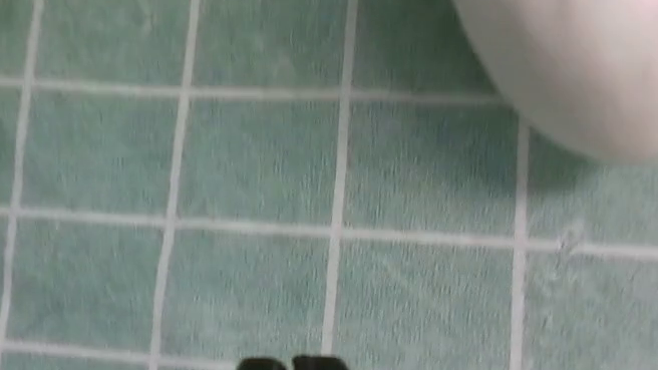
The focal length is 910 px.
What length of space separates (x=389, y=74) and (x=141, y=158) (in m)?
0.075

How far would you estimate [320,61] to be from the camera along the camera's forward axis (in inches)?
10.15

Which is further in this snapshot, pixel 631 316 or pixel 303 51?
pixel 303 51

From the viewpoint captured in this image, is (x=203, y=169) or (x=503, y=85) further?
(x=203, y=169)

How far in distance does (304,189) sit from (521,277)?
62 millimetres

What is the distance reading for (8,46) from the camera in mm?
274

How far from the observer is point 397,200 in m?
0.247

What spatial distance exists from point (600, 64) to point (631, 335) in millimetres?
70

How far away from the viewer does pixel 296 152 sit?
25.4 cm

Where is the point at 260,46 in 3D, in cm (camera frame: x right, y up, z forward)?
(-2.0, 4.0, 26.3)

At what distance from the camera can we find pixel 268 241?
25.0 cm

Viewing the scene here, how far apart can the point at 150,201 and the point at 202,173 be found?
1.7 centimetres

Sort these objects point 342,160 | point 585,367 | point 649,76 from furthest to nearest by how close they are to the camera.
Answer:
point 342,160 > point 585,367 > point 649,76

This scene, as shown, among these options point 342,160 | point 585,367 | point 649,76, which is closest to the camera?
point 649,76

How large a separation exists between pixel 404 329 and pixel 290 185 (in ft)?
0.165

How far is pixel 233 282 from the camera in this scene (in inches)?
9.80

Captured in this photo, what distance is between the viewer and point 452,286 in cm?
24.0

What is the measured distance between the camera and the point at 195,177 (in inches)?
10.12

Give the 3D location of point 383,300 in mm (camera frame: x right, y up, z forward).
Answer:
(14, -31, 242)

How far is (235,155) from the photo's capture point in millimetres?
257

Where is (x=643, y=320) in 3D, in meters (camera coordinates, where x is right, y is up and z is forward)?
(0.077, -0.033, 0.231)

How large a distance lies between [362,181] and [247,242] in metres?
0.036
